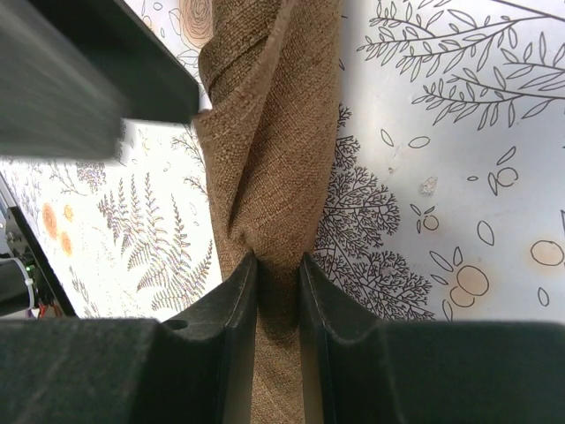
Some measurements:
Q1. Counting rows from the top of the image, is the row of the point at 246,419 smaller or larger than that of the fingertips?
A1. larger

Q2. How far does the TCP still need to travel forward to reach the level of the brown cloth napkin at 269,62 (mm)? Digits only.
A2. 26

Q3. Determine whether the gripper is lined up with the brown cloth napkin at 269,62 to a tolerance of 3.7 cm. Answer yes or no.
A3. no

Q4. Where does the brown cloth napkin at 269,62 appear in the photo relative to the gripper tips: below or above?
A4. above

